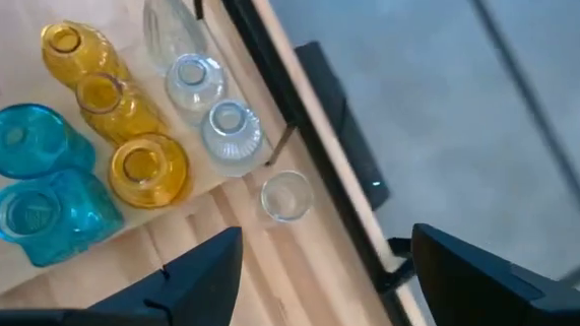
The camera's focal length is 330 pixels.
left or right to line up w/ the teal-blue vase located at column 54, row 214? Left
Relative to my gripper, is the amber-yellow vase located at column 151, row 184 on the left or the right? Left
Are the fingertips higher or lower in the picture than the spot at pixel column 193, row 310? Higher
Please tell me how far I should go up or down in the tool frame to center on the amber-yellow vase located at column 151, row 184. 0.044m down
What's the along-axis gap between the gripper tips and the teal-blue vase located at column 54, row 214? 0.123m
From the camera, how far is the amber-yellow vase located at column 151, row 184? 0.279m
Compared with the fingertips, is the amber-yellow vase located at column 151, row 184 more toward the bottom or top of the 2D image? Top
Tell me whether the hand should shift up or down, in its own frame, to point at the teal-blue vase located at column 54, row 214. Down
